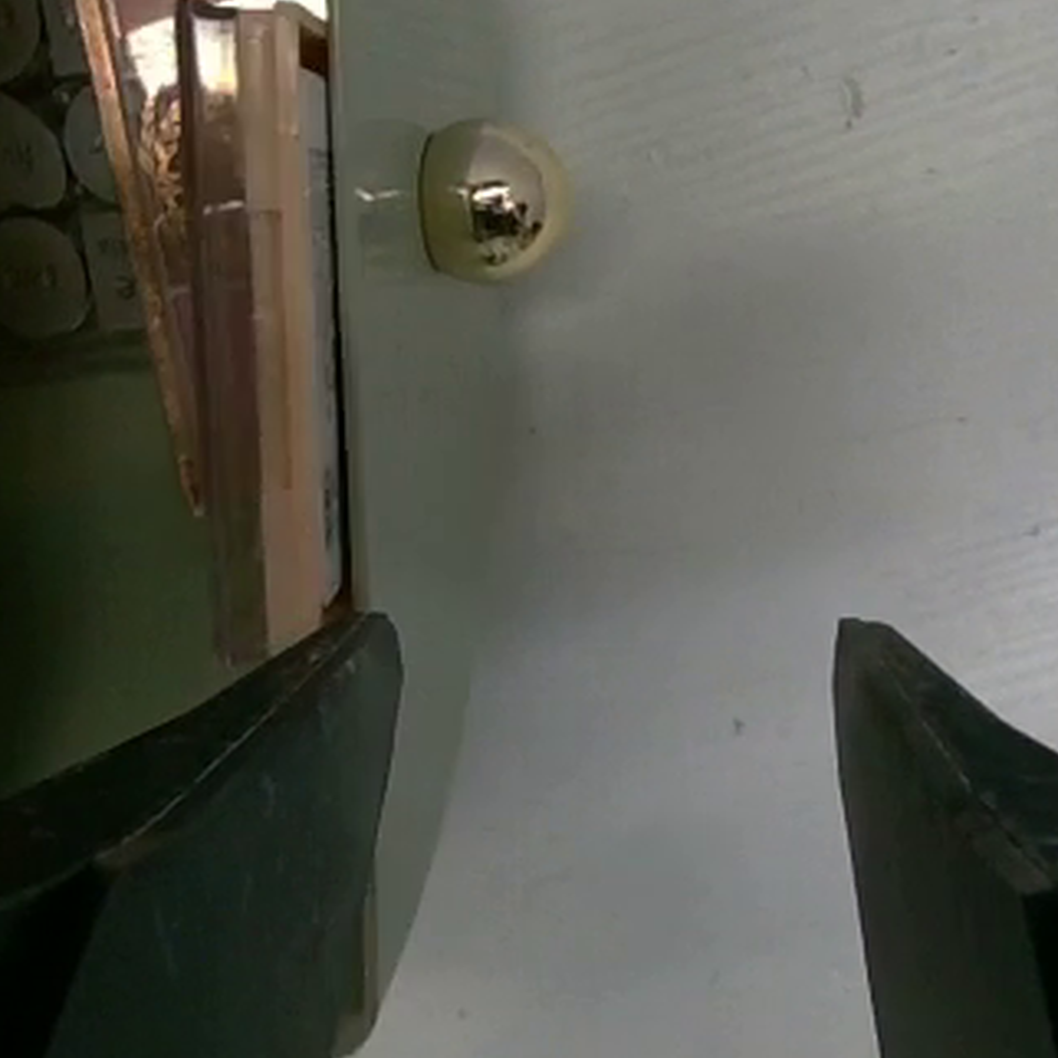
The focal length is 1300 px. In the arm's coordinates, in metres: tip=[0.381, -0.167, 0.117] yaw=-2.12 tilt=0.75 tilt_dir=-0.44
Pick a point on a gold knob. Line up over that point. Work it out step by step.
Gold knob: pixel (491, 202)
Spot straight below the gripper: (685, 518)
Gap right in the picture ≈ -0.021 m
Gap up in the picture ≈ 0.053 m
Picture right, in the arm's axes = (cos(yaw), sin(yaw)) = (cos(-2.12), sin(-2.12)) = (-0.522, -0.853)
Picture up, in the arm's axes = (-sin(yaw), cos(yaw)) = (0.853, -0.522)
Move = gap right × picture right + gap up × picture up = -0.021 × (-0.522, -0.853) + 0.053 × (0.853, -0.522) = (0.056, -0.010) m
Goal = tip + move = (0.381, -0.167) + (0.056, -0.010) = (0.437, -0.177) m
Length of the move = √(0.056² + (-0.010)²) = 0.057 m
Lined up before the move (within 0.02 m)? 0.057 ≥ 0.02, so no
